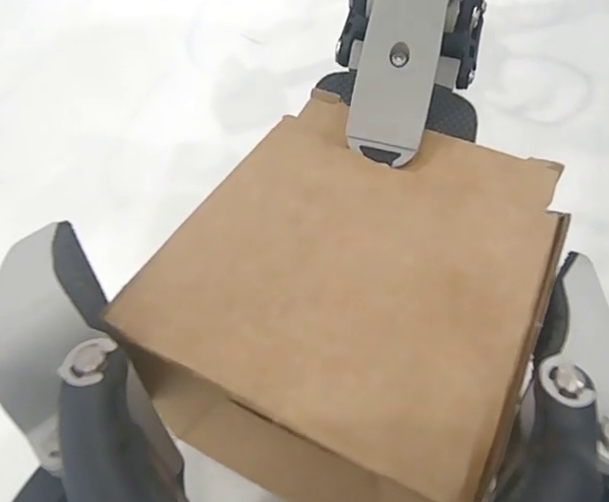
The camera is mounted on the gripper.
Prompt: For this photo, is the carton at 346,296 or the surface at 584,486 closer to the camera?
Response: The surface at 584,486.

Prompt: Tell me the distance from the viewpoint to the surface at 411,402. No need to be exact.
Response: 91 mm.

Prompt: What is the depth value of the surface at 270,343? No need to be exact.
Response: 94 mm.

Prompt: What depth would a depth sensor at the camera report for the surface at 309,317? No need to be exact.
Response: 99 mm.

Prompt: Find which of the surface at 423,330 and the surface at 425,68 lies farther from the camera.
Response: The surface at 425,68.

Prompt: What's the range from the camera to the surface at 313,188? No need to be exact.
Response: 121 mm.

Prompt: distance the surface at 423,330 and the surface at 425,68
No need to be exact.
Response: 68 mm.

